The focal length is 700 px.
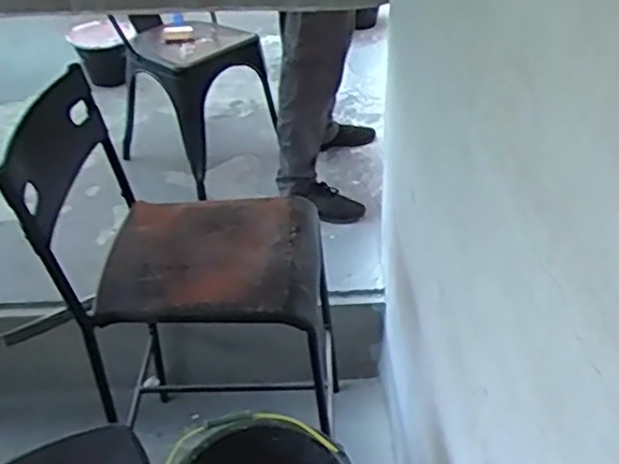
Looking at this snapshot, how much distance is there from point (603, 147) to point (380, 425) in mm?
1497

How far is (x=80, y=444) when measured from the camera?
1283 millimetres

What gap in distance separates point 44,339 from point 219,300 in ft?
2.088

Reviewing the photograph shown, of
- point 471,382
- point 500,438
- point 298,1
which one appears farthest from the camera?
point 298,1

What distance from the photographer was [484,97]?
841 mm

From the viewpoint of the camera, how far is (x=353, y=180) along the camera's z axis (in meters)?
2.154

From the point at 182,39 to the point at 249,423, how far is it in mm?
1432

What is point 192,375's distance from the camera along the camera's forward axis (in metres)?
2.022

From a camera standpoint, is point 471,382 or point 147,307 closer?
point 471,382

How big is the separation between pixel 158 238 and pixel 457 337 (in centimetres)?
65.9

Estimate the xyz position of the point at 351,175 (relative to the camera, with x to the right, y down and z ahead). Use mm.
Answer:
(132, -175, 2173)

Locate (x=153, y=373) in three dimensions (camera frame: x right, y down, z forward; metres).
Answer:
(-0.407, 0.369, 1.857)

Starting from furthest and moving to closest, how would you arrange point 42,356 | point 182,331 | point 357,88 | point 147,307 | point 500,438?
point 357,88 → point 182,331 → point 42,356 → point 147,307 → point 500,438

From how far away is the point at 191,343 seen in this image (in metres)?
1.980

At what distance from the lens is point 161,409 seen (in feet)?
5.907

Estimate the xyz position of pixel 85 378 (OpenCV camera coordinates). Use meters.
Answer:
(-0.579, 0.380, 1.853)

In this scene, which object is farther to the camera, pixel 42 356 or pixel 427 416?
pixel 42 356

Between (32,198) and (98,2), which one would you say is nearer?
(32,198)

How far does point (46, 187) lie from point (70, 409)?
0.923m

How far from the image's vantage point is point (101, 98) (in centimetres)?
271.8

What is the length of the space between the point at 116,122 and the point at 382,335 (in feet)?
4.510

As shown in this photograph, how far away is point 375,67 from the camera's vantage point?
96.09 inches

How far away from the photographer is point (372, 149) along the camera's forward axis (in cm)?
226.9
